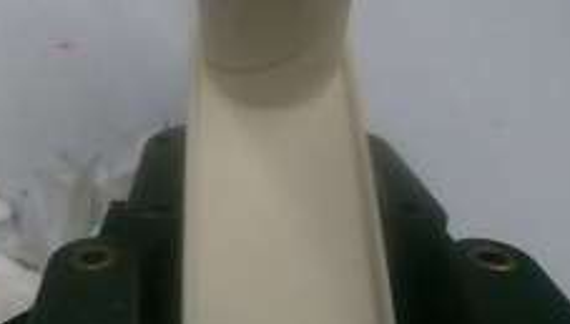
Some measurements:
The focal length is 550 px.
- Range to pixel <478, 28>?
- 0.271 m.
- Range to pixel <418, 219>?
- 0.085 m.
- Range to pixel <56, 320>?
- 0.058 m.
- Range to pixel <430, 312>?
- 0.078 m.
- Range to pixel <305, 197>?
- 0.084 m.
- Range to pixel <500, 179>?
- 0.215 m.
